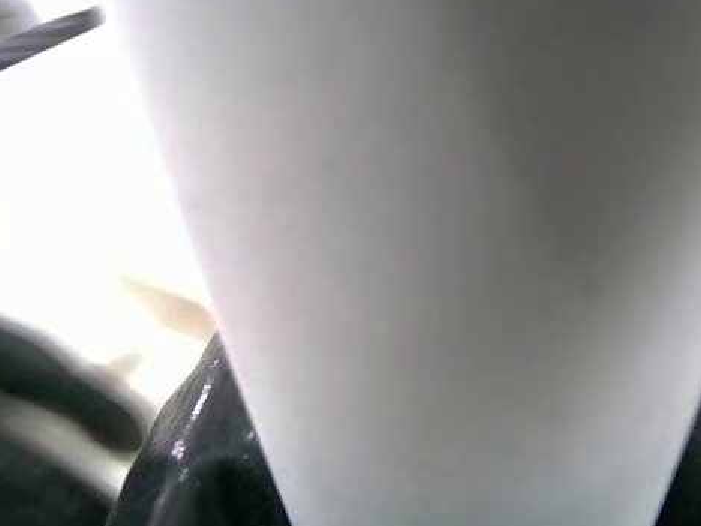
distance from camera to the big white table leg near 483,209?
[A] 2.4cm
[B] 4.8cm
B
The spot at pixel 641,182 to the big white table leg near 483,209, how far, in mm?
13mm
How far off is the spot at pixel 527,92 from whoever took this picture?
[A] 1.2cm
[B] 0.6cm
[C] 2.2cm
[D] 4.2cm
D
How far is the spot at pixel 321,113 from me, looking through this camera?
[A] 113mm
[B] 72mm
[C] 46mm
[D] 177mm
C
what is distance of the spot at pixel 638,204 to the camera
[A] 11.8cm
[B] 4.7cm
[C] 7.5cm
B
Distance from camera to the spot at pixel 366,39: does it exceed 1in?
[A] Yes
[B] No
A
